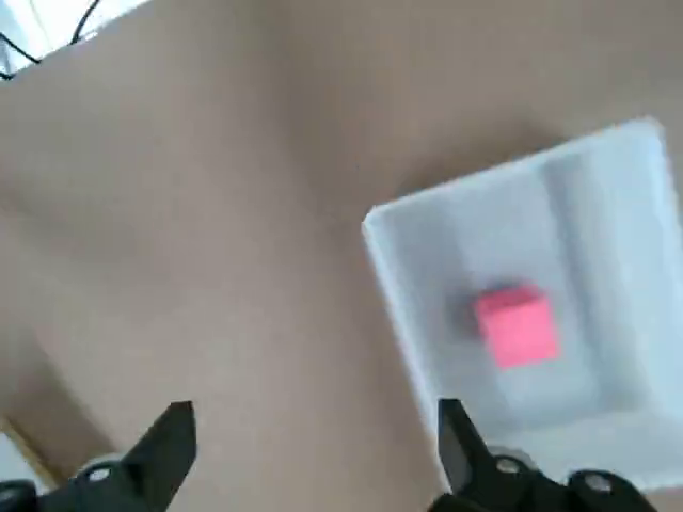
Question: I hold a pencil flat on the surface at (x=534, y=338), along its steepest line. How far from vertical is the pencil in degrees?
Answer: 87

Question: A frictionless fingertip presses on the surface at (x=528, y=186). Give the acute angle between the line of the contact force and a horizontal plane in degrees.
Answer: 89

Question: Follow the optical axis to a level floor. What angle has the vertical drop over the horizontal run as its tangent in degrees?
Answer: 77

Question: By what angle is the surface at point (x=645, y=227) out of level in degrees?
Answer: 89

